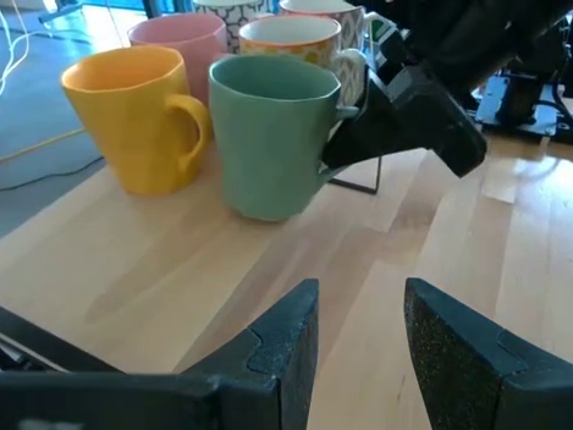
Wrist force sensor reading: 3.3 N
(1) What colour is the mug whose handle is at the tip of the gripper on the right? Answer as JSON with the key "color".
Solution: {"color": "green"}
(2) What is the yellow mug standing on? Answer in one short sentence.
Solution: The yellow mug is standing on a wooden tabletop.
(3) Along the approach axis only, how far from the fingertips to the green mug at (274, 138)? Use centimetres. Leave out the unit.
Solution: 16.0
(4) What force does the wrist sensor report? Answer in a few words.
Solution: 3.3 N
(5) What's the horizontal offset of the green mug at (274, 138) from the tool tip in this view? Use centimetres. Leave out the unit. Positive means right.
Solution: -4.2
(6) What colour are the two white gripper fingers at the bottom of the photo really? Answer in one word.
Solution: Black
